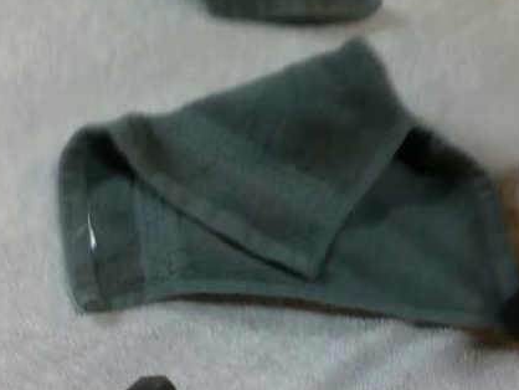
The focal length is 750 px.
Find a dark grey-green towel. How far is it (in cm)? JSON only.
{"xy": [293, 185], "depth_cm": 46.9}
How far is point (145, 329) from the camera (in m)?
0.414
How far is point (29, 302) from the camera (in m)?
0.409
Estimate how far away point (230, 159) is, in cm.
46.7
